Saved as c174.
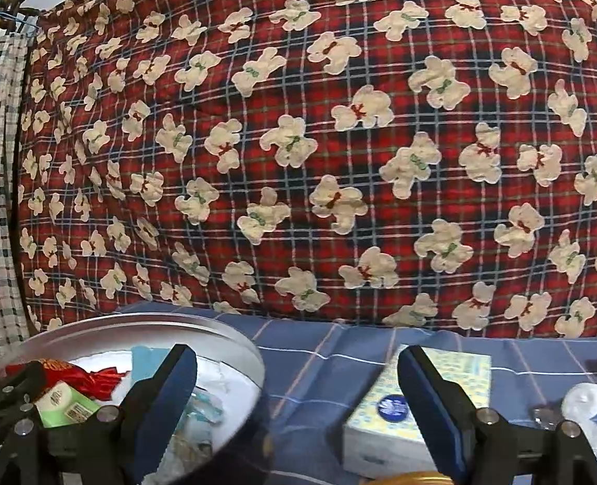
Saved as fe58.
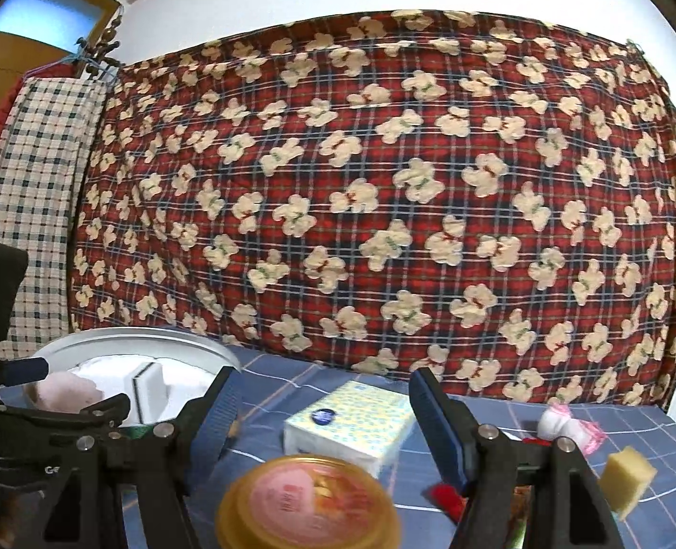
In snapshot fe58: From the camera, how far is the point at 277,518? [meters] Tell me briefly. Roughly 0.119 metres from the viewpoint.
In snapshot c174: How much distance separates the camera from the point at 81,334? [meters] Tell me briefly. Somewhere near 0.292 metres.
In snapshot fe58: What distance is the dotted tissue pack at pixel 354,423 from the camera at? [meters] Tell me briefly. 0.240 metres from the camera.
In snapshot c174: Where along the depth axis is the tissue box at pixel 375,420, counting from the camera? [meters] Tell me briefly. About 0.179 metres.
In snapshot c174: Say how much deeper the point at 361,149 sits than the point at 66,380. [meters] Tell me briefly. Around 0.174 metres deeper.
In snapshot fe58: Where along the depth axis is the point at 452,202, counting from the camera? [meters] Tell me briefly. Around 0.423 metres.
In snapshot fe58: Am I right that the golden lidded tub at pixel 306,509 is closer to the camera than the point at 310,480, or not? yes
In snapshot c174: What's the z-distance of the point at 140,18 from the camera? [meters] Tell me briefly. 0.466 metres from the camera.
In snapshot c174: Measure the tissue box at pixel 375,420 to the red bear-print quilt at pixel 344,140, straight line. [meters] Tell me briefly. ~0.317 metres
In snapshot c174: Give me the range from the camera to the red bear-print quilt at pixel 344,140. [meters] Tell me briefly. About 0.383 metres.
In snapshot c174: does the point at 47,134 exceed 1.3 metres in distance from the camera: no
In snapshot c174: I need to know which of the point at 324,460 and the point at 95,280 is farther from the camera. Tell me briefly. The point at 95,280, by depth.
